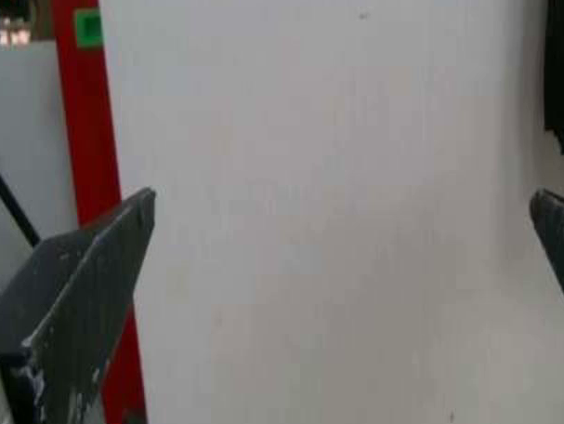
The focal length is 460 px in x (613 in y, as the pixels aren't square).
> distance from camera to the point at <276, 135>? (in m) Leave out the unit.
0.474
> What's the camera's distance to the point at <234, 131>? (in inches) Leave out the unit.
19.0
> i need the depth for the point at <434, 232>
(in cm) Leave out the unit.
46.0
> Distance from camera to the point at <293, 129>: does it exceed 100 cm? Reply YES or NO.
NO
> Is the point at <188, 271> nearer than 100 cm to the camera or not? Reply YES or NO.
YES
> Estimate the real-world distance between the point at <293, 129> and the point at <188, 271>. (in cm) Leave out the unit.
18.2
